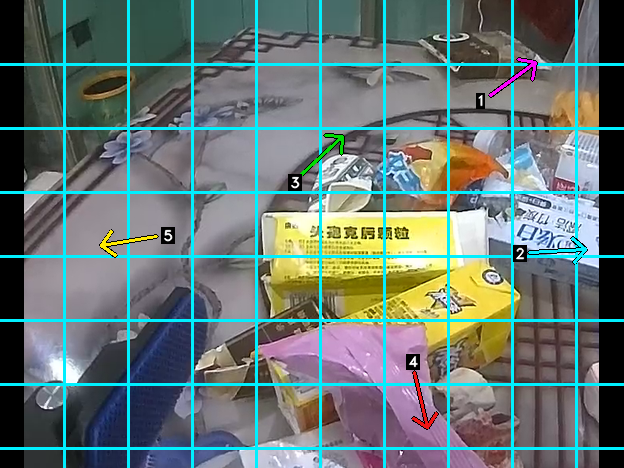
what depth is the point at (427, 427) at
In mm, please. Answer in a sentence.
The point at (427, 427) sits 169 mm from the camera.

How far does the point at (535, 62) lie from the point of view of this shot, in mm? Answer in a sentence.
The scene depth at the point at (535, 62) is 578 mm.

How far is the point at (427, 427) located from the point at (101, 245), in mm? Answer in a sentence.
The actual distance between the point at (427, 427) and the point at (101, 245) is close to 311 mm.

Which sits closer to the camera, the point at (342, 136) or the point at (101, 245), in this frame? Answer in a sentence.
Between the point at (342, 136) and the point at (101, 245), the one that comes first in depth is the point at (101, 245).

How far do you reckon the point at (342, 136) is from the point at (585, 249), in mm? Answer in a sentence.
From the point at (342, 136) to the point at (585, 249) it is 279 mm.

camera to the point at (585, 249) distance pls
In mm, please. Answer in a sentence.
In camera coordinates, the point at (585, 249) has a depth of 283 mm.

